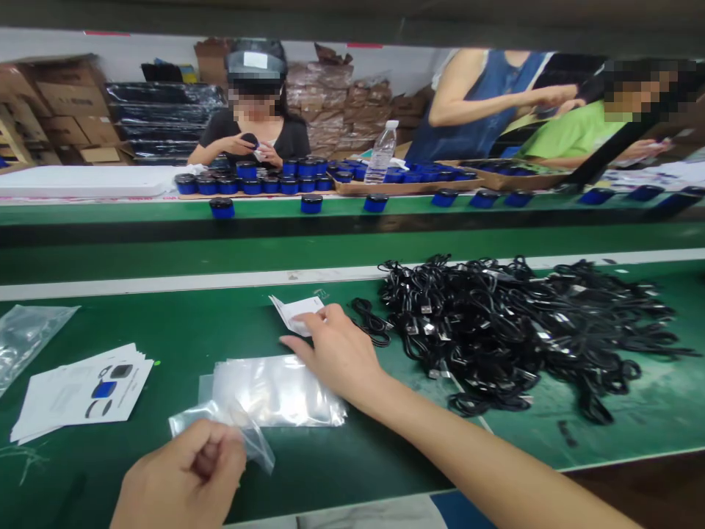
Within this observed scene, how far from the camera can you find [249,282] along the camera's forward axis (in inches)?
14.24

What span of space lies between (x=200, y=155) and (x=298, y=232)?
0.542 metres

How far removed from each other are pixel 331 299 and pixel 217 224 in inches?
19.12

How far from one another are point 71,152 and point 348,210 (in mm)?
3877

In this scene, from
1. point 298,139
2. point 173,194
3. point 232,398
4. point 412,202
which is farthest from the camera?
point 298,139

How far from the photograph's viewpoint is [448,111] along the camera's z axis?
899mm

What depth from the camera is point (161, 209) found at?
0.543 meters

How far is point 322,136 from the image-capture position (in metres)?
2.771

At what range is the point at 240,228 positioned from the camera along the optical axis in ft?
2.229

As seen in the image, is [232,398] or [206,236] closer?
[232,398]

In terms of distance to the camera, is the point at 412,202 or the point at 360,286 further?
the point at 412,202

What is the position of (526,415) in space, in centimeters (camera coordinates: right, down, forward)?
(17.5, 21.0, 29.7)

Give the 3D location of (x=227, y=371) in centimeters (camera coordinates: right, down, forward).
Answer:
(-14.1, 16.4, 23.6)

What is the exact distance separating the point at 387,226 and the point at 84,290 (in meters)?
1.094

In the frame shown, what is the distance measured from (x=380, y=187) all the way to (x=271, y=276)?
565 millimetres

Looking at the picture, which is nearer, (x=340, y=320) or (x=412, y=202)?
(x=340, y=320)

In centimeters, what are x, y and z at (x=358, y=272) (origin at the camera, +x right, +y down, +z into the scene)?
(0.8, 2.1, 44.4)

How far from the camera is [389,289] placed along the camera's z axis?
1.279 ft

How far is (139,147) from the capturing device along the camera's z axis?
1.804 meters

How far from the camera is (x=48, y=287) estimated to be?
0.266m

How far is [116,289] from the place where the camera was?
288 millimetres

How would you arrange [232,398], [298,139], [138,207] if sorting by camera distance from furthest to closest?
[298,139] > [138,207] > [232,398]

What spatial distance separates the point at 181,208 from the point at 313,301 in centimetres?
54.4
